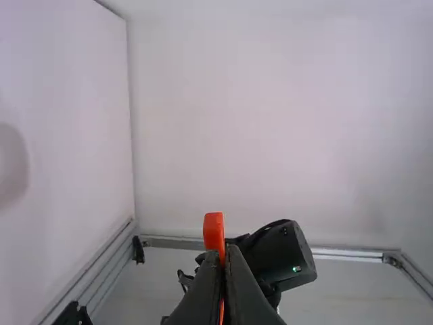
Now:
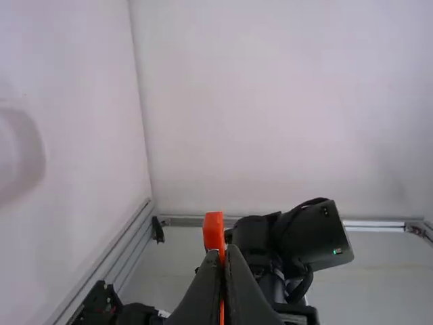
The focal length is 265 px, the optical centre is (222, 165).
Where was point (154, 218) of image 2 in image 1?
[135, 238]
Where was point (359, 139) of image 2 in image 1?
[340, 170]
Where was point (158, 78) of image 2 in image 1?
[150, 99]
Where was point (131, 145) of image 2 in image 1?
[118, 162]
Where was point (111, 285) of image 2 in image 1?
[84, 307]
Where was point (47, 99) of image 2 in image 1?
[37, 112]
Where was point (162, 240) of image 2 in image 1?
[142, 261]
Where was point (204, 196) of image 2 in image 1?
[188, 217]
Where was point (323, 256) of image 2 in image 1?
moved
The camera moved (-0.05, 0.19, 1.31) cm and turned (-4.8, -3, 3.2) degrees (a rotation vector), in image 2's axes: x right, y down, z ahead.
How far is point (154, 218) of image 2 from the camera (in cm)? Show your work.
In image 1: (135, 238)
Lens distortion: small
Without the rotation = (135, 238) rotated by (4.8, 3, -3.2) degrees = (155, 218)
Shift in x = 155 - 154 = 1 px, too small to triangulate
Depth ≈ 95.3 cm
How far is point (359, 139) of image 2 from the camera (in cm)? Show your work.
In image 1: (340, 170)
Lens distortion: small
Without the rotation = (340, 170) rotated by (4.8, 3, -3.2) degrees = (357, 140)
Shift in x = 357 - 359 = -2 px, too small to triangulate
Depth ≈ 89.5 cm
